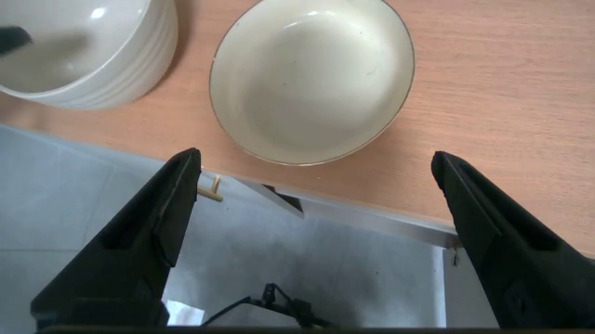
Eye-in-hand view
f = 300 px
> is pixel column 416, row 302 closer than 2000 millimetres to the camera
yes
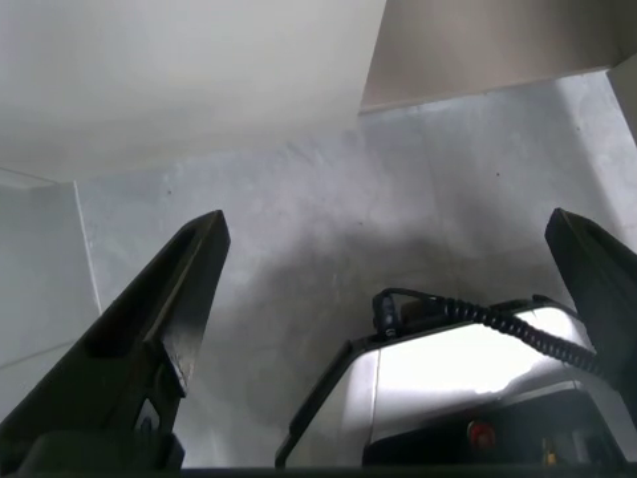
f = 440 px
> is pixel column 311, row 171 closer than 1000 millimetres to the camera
yes
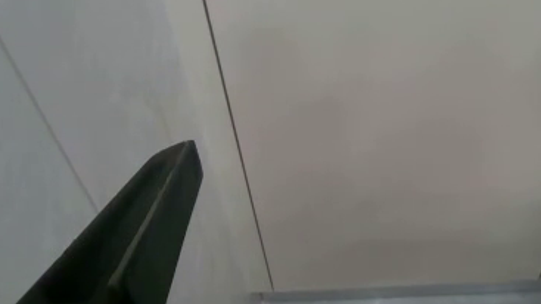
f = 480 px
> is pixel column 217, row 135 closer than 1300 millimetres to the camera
yes
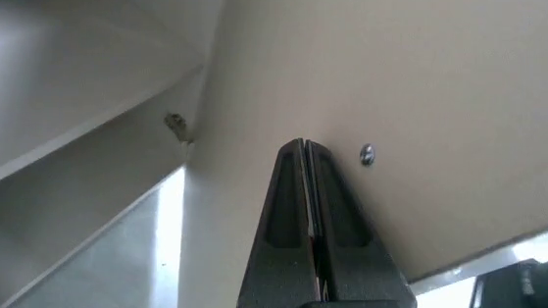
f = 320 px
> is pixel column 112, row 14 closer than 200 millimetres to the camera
no
